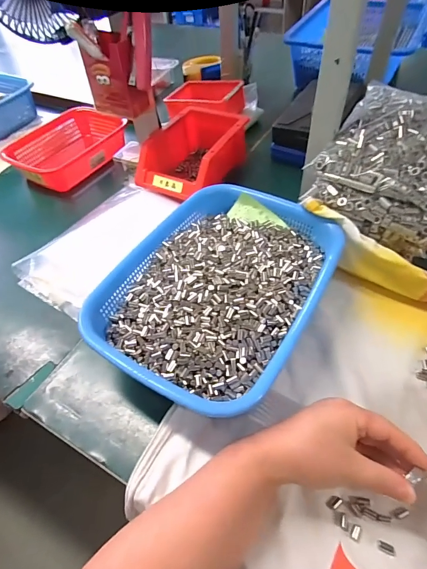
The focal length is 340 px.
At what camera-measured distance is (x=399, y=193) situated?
1.239ft

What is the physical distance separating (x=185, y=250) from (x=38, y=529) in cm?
111.9

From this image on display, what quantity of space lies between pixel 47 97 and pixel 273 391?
867 millimetres

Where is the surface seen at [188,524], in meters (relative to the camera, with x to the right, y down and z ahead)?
(-0.018, 0.172, 0.247)

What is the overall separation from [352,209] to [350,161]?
0.182 ft

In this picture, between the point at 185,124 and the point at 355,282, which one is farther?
the point at 185,124

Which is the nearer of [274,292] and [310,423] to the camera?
[310,423]

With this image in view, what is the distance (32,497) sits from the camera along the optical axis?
1.05 meters

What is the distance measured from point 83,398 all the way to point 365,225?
382 mm

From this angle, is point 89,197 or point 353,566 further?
point 89,197

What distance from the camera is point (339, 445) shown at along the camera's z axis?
26.6 cm

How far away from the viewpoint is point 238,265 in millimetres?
389

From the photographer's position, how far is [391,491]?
0.843ft

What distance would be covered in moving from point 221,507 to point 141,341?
0.17 meters

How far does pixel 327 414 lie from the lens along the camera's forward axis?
27.9cm

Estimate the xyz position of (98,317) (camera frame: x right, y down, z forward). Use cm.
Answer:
(-12.0, 3.4, 35.9)

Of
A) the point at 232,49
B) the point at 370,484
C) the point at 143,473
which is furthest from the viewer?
the point at 232,49

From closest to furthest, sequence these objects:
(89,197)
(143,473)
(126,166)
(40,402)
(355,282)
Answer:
(143,473), (40,402), (355,282), (126,166), (89,197)

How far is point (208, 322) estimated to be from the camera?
349 mm

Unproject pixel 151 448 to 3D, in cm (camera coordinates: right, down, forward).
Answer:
(-5.8, 15.3, 32.3)

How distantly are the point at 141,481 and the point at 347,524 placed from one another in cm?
17.9

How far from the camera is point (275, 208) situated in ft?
1.50

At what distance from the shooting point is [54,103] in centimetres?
84.2
